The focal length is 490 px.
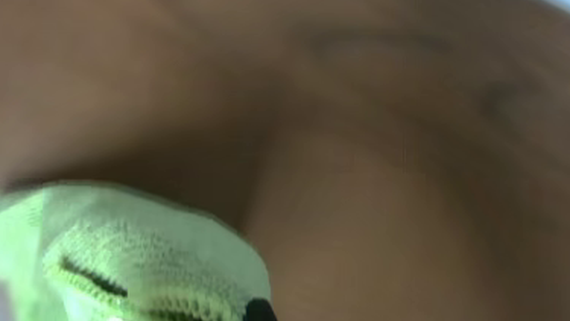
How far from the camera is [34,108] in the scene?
0.898 ft

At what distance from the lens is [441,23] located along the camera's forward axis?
0.356 m

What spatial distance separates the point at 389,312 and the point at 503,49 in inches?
7.97

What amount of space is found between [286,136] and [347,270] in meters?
0.093

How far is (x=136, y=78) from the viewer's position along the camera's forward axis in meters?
0.292

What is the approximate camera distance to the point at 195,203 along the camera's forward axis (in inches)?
11.62

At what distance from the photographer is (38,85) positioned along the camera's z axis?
275 mm

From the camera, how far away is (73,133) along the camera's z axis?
279mm

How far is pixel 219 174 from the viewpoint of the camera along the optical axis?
11.86 inches

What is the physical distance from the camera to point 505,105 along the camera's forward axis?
1.193 ft

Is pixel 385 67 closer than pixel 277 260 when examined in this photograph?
No

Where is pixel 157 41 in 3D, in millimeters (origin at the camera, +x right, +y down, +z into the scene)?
(-79, -73, 298)

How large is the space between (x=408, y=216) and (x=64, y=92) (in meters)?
0.231

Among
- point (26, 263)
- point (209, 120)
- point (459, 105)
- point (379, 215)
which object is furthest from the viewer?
point (459, 105)

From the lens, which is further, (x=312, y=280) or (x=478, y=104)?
(x=478, y=104)

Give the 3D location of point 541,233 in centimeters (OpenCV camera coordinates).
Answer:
(17.7, 5.1, 36.1)

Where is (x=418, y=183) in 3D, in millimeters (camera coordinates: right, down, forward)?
(88, 15, 339)

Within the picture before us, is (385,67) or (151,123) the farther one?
(385,67)

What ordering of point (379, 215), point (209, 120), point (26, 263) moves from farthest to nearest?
point (379, 215) → point (209, 120) → point (26, 263)

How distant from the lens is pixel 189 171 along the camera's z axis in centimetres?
29.6

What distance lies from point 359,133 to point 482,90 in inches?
3.89

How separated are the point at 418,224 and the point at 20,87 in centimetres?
26.3

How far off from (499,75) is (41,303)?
1.099 ft
